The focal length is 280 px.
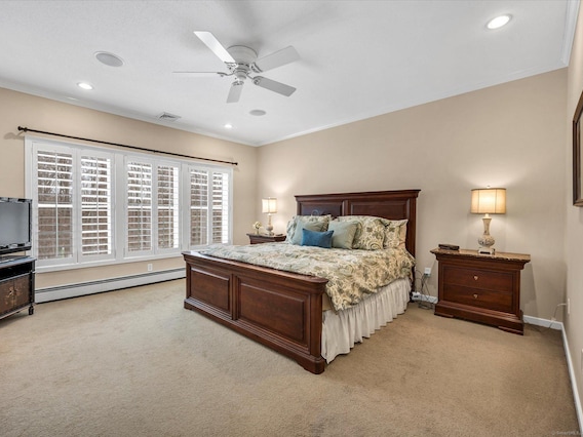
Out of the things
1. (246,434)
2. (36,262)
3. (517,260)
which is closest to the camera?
(246,434)

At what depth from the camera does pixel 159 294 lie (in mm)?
4303

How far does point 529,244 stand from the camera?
340 centimetres

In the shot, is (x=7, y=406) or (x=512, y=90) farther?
(x=512, y=90)

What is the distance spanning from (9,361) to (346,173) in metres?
4.78

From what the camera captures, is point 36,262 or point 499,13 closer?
point 499,13

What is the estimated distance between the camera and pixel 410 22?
8.15 feet

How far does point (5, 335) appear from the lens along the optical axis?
2.76 meters

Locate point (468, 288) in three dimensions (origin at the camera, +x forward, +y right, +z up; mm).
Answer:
(3383, 2030, -811)

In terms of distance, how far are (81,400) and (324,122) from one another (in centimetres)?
489

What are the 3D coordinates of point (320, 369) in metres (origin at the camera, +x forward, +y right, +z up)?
(2.27, 0.23, -1.20)

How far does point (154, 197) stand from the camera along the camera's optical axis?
16.0ft

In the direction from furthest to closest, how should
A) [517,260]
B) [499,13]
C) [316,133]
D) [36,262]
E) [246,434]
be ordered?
[316,133]
[36,262]
[517,260]
[499,13]
[246,434]

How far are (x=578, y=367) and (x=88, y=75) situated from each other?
5340 mm

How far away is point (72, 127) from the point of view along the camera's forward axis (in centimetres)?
403

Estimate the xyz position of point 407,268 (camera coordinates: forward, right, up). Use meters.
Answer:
(3.94, 1.57, -0.67)

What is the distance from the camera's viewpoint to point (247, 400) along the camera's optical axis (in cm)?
194

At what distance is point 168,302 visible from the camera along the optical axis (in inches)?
156

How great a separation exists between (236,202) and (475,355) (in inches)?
193

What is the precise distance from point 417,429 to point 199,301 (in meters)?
2.64

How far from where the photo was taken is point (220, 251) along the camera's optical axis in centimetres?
349

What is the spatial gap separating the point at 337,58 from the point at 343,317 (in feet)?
8.62

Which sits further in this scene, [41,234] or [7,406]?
[41,234]
